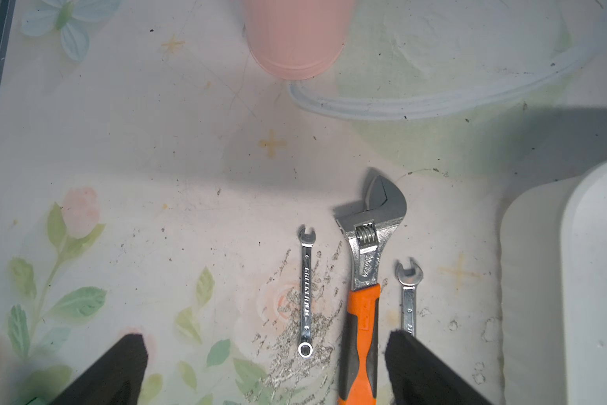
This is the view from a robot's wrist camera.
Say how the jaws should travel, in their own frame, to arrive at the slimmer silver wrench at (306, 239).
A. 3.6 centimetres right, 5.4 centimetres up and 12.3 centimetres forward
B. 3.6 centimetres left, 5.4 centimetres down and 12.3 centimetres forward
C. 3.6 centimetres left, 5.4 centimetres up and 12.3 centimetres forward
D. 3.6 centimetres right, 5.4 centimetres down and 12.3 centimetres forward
D

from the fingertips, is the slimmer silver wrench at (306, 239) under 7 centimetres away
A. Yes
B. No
B

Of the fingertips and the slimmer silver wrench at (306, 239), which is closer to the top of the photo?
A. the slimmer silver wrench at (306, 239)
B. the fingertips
A

